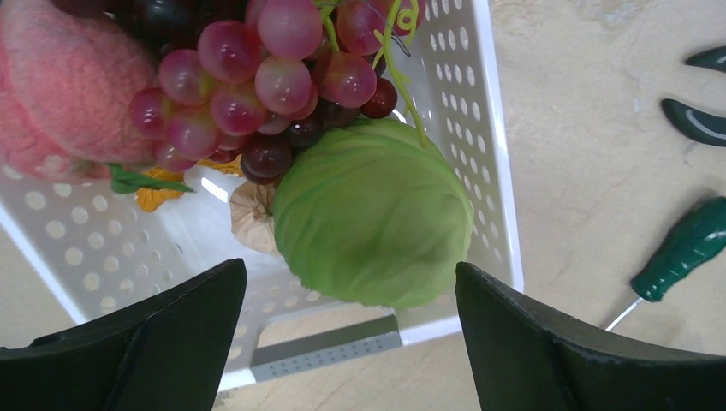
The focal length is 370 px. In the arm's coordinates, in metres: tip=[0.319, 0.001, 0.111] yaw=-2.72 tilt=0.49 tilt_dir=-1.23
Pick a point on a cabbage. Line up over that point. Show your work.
Cabbage: pixel (374, 213)
Spot straight below the gripper: (349, 264)
Error right in the picture: about 0.010 m
Error up in the picture: about 0.021 m
Picture right, in the arm's axes = (cos(yaw), sin(yaw)) = (cos(-2.72), sin(-2.72)) = (-0.912, -0.409)
Picture up, in the arm's axes = (-sin(yaw), cos(yaw)) = (0.409, -0.912)
Move = error right * picture right + error up * picture up = 0.010 * (-0.912, -0.409) + 0.021 * (0.409, -0.912) = (-0.001, -0.023) m
Target = tip + move = (0.319, 0.001) + (-0.001, -0.023) = (0.318, -0.022) m
Distance to move = sqrt((-0.001)^2 + (-0.023)^2) = 0.023 m
Already lined up (within 0.02 m)? 0.023 >= 0.02, so no
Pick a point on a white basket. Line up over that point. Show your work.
White basket: pixel (110, 253)
Spot straight below the gripper: (349, 264)
Error right in the picture: about -0.127 m
Error up in the picture: about -0.017 m (measured in the arm's xy plane; from this camera angle, the point appears above the landing spot)
Picture right, in the arm's axes = (cos(yaw), sin(yaw)) = (cos(-2.72), sin(-2.72)) = (-0.912, -0.409)
Picture up, in the arm's axes = (-sin(yaw), cos(yaw)) = (0.409, -0.912)
Move = error right * picture right + error up * picture up = -0.127 * (-0.912, -0.409) + (-0.017) * (0.409, -0.912) = (0.109, 0.067) m
Target = tip + move = (0.319, 0.001) + (0.109, 0.067) = (0.428, 0.068) m
Distance to move = sqrt(0.109^2 + 0.067^2) = 0.128 m
Already lined up (within 0.02 m)? 0.128 >= 0.02, so no
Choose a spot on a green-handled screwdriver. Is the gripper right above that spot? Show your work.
Green-handled screwdriver: pixel (694, 241)
Spot straight below the gripper: (349, 264)
Error right in the picture: about 0.235 m
Error up in the picture: about -0.033 m (measured in the arm's xy plane; from this camera angle, the point appears above the landing spot)
Picture right, in the arm's axes = (cos(yaw), sin(yaw)) = (cos(-2.72), sin(-2.72)) = (-0.912, -0.409)
Picture up, in the arm's axes = (-sin(yaw), cos(yaw)) = (0.409, -0.912)
Move = error right * picture right + error up * picture up = 0.235 * (-0.912, -0.409) + (-0.033) * (0.409, -0.912) = (-0.228, -0.066) m
Target = tip + move = (0.319, 0.001) + (-0.228, -0.066) = (0.091, -0.065) m
Distance to move = sqrt((-0.228)^2 + (-0.066)^2) = 0.237 m
Lined up (within 0.02 m)? 0.237 >= 0.02, so no
